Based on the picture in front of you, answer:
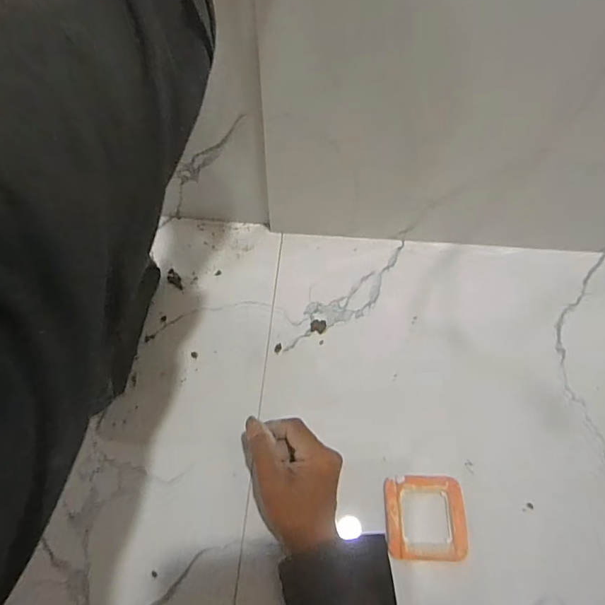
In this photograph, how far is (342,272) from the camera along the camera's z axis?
60.6cm

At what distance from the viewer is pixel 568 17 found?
361 millimetres

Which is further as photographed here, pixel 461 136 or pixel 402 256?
pixel 402 256

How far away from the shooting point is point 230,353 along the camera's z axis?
0.550 meters

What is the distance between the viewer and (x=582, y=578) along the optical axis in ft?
1.475

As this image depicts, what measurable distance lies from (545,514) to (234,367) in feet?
1.215

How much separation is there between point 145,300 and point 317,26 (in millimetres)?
362

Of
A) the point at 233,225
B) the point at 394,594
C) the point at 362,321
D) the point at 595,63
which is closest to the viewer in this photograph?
the point at 595,63

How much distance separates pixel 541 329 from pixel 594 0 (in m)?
0.353

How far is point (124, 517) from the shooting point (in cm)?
46.6

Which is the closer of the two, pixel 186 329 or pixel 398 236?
pixel 186 329

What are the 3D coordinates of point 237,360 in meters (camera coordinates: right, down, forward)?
(-0.077, 0.069, 0.546)

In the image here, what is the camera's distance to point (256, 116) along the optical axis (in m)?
0.472

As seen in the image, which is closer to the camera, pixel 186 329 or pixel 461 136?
pixel 461 136

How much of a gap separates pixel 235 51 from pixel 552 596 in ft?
1.924

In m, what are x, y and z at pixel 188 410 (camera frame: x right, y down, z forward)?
(-0.130, 0.123, 0.521)

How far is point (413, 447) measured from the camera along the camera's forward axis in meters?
0.507

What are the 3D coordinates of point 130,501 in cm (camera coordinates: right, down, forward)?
(-17.9, 20.7, 47.5)

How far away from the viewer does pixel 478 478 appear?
0.493 metres

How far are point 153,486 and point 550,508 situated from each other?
41.8 centimetres

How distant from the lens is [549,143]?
0.453 meters

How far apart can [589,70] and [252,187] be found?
1.175 feet

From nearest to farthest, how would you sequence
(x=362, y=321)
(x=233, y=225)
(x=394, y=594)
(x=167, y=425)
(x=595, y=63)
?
(x=595, y=63), (x=394, y=594), (x=167, y=425), (x=362, y=321), (x=233, y=225)
